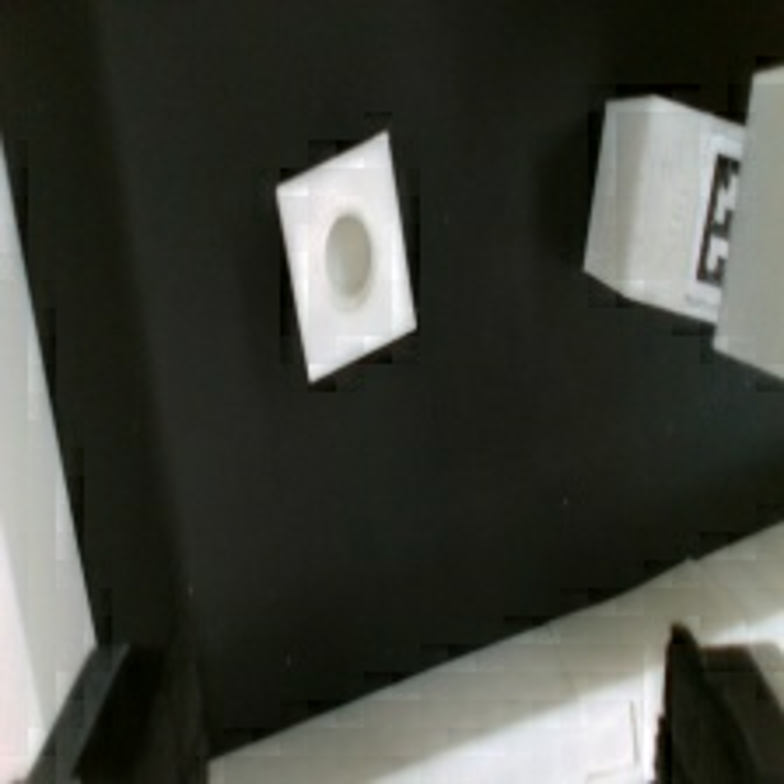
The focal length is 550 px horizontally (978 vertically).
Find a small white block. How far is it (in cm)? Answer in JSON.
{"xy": [341, 222], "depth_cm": 15.7}
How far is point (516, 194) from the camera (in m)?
0.18
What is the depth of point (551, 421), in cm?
18.7
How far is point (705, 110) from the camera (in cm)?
17.8
